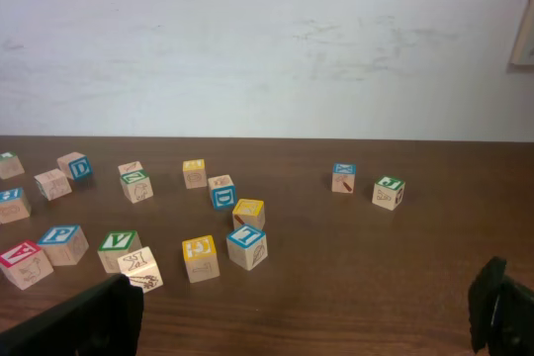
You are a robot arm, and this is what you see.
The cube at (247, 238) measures 4 centimeters across.
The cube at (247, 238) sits 33 centimeters from the camera.
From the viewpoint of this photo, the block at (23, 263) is 31 centimeters away.
